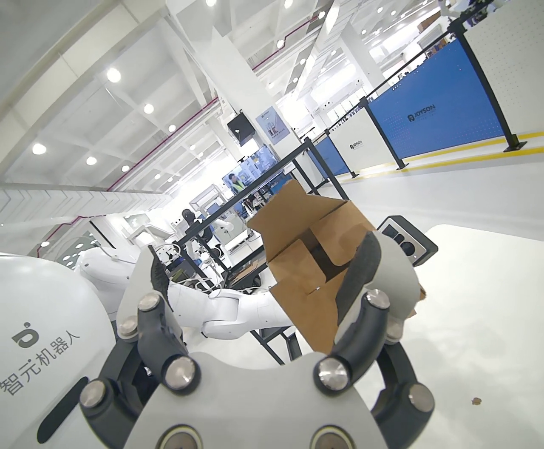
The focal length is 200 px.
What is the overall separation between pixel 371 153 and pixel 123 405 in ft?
12.231

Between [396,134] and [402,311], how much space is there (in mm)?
3276

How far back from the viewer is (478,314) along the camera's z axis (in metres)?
0.373

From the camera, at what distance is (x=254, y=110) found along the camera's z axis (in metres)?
3.827

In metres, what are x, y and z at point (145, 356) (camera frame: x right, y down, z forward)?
(-0.038, 0.041, 0.065)

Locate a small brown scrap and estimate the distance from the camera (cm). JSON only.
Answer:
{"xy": [476, 401], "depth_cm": 27.6}

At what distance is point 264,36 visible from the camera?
4.017m

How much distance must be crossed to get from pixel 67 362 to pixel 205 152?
6.158 m

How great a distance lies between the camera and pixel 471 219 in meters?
1.386

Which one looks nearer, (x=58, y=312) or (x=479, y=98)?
(x=58, y=312)

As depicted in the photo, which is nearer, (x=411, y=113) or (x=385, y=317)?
(x=385, y=317)

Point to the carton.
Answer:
(306,241)

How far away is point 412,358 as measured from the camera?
0.393 m

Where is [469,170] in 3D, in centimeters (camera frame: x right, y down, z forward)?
(196.7, -54.5, 184.1)

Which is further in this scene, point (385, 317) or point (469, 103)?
point (469, 103)

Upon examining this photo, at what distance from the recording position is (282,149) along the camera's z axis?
4130 millimetres

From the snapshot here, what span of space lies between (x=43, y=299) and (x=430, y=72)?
9.740 feet

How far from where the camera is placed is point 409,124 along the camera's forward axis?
237.6cm

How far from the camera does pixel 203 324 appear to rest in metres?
0.457
